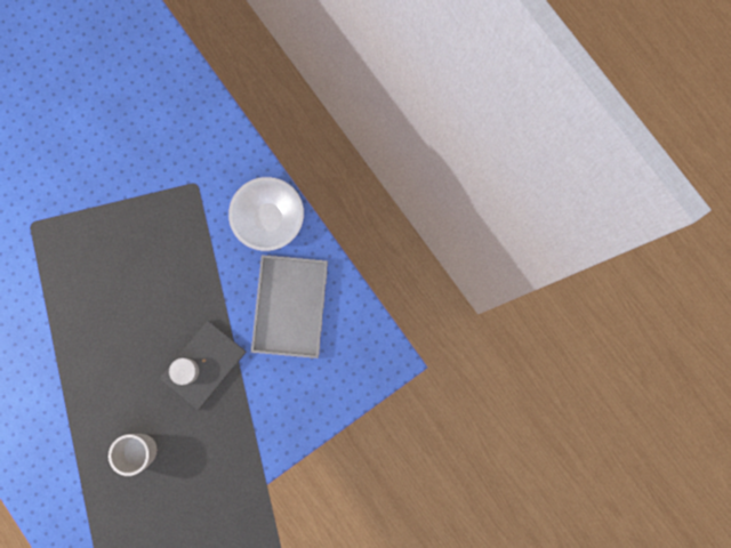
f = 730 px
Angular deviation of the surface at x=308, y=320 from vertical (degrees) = 90
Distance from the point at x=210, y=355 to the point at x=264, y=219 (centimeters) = 21.9
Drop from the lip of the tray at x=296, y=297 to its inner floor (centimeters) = 1.1
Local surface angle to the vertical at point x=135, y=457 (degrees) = 89
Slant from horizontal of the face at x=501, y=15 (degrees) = 90
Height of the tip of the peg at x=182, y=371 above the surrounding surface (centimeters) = 2.4
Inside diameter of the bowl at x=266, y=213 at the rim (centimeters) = 10.2
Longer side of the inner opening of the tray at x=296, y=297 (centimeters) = 13.9
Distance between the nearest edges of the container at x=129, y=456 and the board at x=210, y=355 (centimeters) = 7.4
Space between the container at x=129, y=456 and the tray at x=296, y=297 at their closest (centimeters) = 19.0
